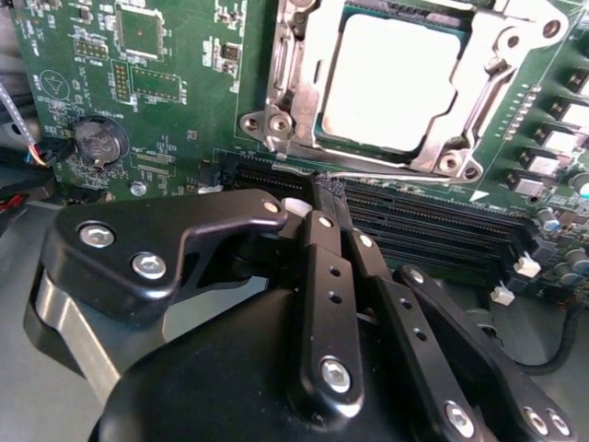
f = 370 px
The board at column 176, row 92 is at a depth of 0.15 m.
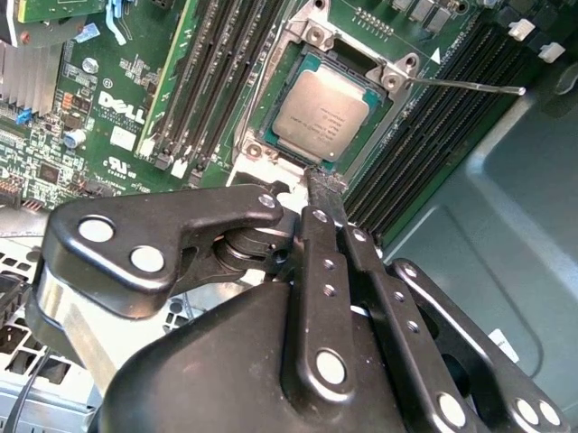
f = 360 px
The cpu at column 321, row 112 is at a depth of 0.19 m.
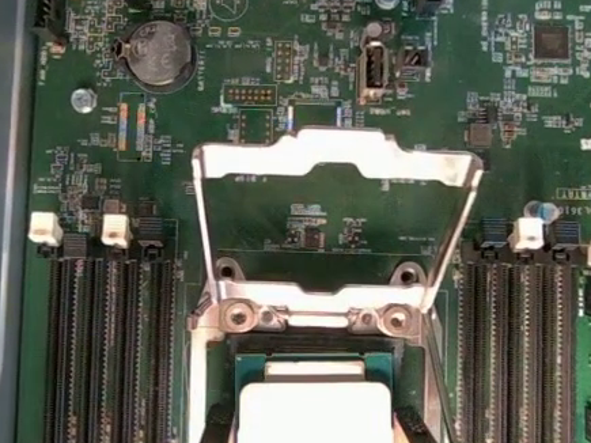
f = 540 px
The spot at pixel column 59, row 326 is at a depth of 0.16 m.
